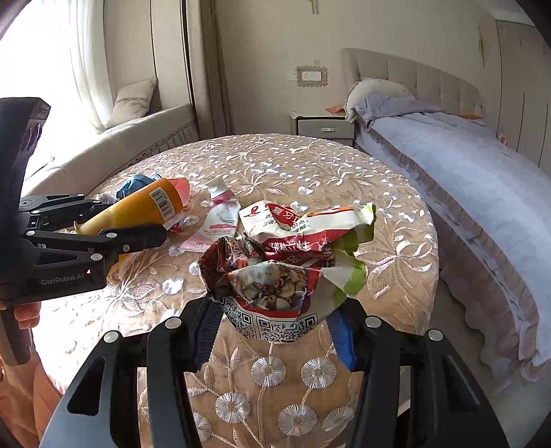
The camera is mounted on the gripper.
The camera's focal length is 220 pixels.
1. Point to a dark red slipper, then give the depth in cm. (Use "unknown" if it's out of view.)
unknown
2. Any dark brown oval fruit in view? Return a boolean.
False
3. Find a crumpled snack bag and give the pixel. (Use "unknown" if it's out of view.)
(284,257)
4. Which is nearer to us in this shot, the spot at pixel (154,259) or the spot at pixel (365,304)?
The spot at pixel (365,304)
5. How much distance lies between the spot at pixel (418,277) and the spot at pixel (182,84), point to point?
Around 167.0 centimetres
